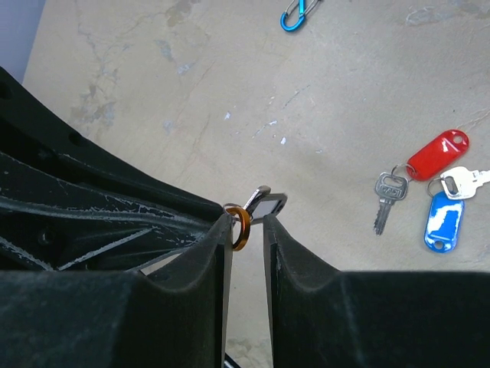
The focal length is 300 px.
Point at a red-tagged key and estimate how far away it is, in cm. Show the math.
Position in the image: (449, 146)
Edges: (429, 143), (446, 165)
Apparent span = √((446 - 429)² + (165 - 143)²) = 28 px
True span ≈ 2.1 cm
Depth = focal length × true span / apparent span = 300 × 2.1 / 28 = 22.5 cm
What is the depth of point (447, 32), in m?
0.233
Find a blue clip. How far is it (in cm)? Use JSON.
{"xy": [283, 18], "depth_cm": 29.1}
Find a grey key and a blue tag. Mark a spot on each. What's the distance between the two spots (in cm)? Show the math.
Grey key: pixel (392, 187), depth ≈ 25.0 cm
Blue tag: pixel (445, 218), depth ≈ 22.9 cm
Gap in the image plane ≈ 4.0 cm
Depth gap = 25.0 - 22.9 = 2.1 cm
Total distance = √(gap in the image plane² + depth gap²) = √(4.0² + 2.1²) = 4.5 cm
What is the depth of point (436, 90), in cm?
23.7
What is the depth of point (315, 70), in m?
0.281
